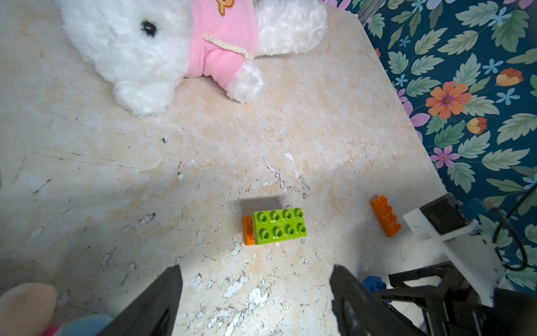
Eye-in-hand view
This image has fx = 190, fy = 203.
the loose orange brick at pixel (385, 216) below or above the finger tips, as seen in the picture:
above
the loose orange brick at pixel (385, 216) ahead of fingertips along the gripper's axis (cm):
20.2
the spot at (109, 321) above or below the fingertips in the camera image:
below
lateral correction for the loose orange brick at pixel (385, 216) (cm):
22.7 to the right
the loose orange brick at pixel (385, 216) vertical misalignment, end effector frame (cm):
13.5 down
